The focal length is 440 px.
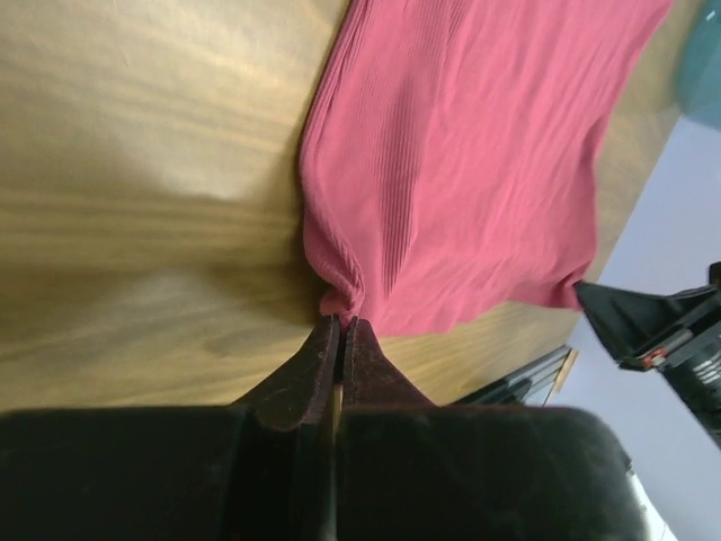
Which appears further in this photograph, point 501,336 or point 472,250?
point 501,336

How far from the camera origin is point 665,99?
55.6 centimetres

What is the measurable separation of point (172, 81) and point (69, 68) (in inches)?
1.00

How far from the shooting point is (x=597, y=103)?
360 millimetres

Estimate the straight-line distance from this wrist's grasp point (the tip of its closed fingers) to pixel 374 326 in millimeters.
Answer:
83

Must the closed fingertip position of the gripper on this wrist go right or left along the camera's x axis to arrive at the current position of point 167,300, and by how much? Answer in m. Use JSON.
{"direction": "left", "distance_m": 0.062}

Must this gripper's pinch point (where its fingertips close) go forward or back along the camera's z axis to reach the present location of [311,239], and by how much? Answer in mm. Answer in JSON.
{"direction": "forward", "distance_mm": 33}

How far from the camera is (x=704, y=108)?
58.2cm

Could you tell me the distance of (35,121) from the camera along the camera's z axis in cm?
10.4

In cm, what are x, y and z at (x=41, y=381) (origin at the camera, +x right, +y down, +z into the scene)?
(-9.7, 3.1, 13.1)

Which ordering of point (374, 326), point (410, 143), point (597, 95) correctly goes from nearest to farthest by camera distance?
point (410, 143) → point (374, 326) → point (597, 95)

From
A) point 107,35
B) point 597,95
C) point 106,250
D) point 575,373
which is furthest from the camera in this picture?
point 575,373

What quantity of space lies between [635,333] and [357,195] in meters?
0.342

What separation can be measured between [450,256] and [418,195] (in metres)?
0.072

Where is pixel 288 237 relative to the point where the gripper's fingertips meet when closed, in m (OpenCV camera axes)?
(-0.025, -0.032, 0.031)

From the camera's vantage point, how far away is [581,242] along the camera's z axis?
0.423 meters

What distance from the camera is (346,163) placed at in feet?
0.595

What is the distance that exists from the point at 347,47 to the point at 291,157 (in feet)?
0.144

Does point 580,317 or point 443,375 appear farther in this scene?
point 580,317

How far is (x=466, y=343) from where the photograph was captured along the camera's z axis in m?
0.391

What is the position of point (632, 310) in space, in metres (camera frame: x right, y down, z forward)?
(0.252, 0.032, 0.409)

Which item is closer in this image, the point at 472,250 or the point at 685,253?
the point at 472,250

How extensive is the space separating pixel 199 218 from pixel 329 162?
2.20 inches

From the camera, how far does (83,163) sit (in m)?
0.115

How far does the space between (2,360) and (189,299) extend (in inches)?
2.16

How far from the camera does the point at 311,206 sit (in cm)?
17.5

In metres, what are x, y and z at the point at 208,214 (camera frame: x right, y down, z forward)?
(-0.052, -0.021, 0.149)
